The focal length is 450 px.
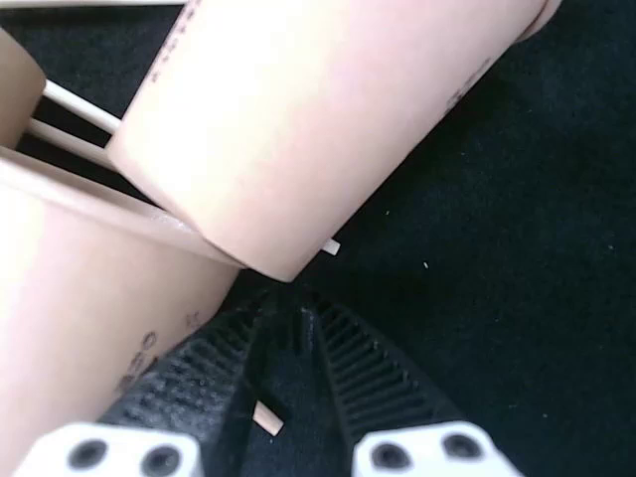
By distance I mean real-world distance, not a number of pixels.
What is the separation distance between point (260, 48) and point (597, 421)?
5.69 inches

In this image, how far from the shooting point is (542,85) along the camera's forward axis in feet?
0.457

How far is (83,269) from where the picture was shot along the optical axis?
0.095m

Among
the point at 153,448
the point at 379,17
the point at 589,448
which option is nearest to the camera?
the point at 153,448

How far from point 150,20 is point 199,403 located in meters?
0.127

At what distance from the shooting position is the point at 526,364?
0.463 ft

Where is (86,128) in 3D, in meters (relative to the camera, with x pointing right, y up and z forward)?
(-0.077, 0.035, 0.155)

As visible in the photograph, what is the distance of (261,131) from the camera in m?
0.101

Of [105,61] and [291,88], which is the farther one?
[105,61]

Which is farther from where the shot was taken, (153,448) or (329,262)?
(329,262)

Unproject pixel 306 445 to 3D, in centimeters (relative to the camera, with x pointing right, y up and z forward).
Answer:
(-0.2, -6.9, 14.6)

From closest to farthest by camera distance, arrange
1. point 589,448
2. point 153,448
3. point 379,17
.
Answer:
point 153,448 < point 379,17 < point 589,448

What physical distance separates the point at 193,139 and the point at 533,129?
10.4 centimetres

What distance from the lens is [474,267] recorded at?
0.144m

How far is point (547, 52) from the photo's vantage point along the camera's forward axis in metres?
0.142

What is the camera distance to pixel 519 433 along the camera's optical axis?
14.1 centimetres

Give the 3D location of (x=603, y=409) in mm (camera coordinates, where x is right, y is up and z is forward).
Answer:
(89, -54, 137)

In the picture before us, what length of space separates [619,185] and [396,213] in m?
0.068

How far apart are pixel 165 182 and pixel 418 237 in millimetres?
80

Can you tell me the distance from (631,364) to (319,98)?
4.86 inches

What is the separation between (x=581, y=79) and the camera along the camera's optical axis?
140mm

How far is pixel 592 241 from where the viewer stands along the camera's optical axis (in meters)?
0.139

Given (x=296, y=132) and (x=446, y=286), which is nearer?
(x=296, y=132)
